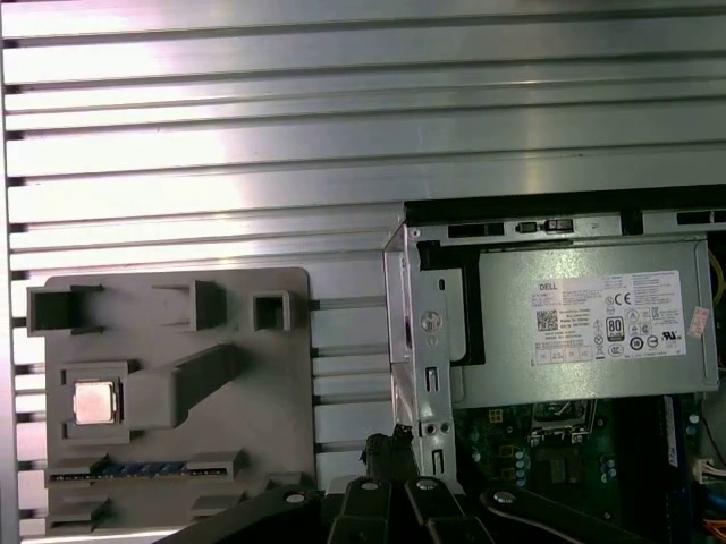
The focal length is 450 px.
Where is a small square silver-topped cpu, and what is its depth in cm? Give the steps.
Pixel: (94, 397)
Edges: (73, 402), (116, 402)
Span in the image = 116 - 73 = 43 px
Physical span ≈ 3.4 cm
Distance = focal length × physical span / span in the image = 450 × 3.4 / 43 = 35.6 cm
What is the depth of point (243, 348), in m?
0.373
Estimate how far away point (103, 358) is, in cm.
37.0
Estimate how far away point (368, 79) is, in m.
0.387
